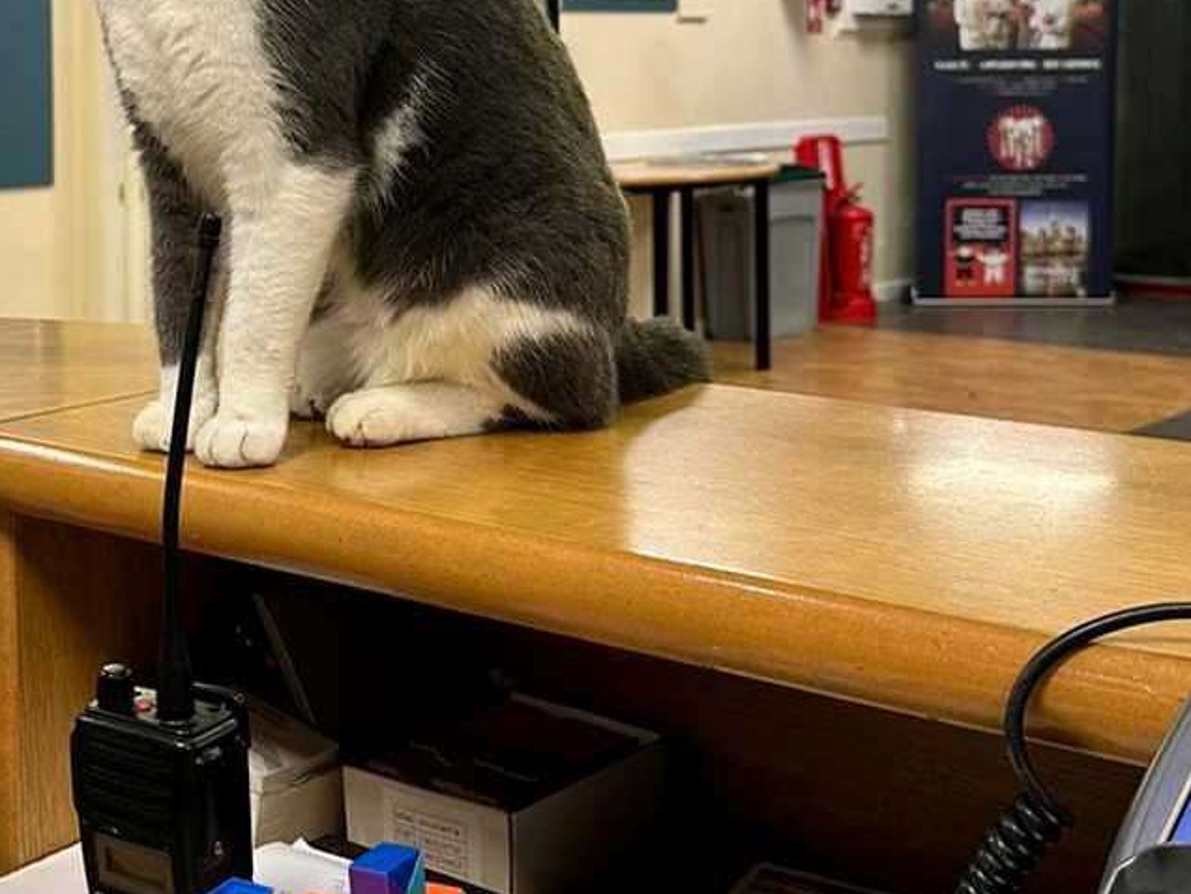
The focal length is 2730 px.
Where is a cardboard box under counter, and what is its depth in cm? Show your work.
Location: (515, 799)
Edge pixels: (347, 808), (663, 788)
Apparent span = sqrt((663 - 347)**2 + (808 - 788)**2) = 317 px
Actual span ~ 16.9 cm
Depth = focal length * actual span / apparent span = 2730 * 16.9 / 317 = 145.5 cm
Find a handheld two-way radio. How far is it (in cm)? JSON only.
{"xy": [161, 763], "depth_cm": 125.3}
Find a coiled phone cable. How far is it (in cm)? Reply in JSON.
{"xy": [1040, 818], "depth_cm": 108.5}
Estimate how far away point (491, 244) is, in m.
1.526
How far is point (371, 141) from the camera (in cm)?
153.8
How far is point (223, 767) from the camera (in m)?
1.264
